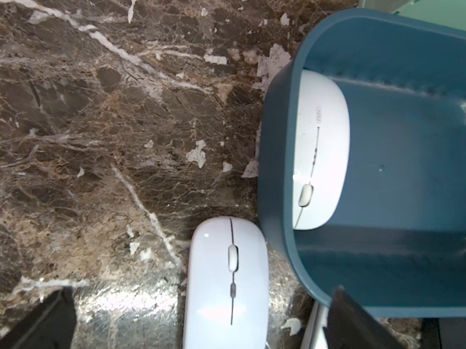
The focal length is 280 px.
### hmm, the white mouse near (227, 266)... left of my hand or right?
right

### gripper pushed 20 cm where it points... still short of the white mouse near (227, 266)? (Y/N)
N

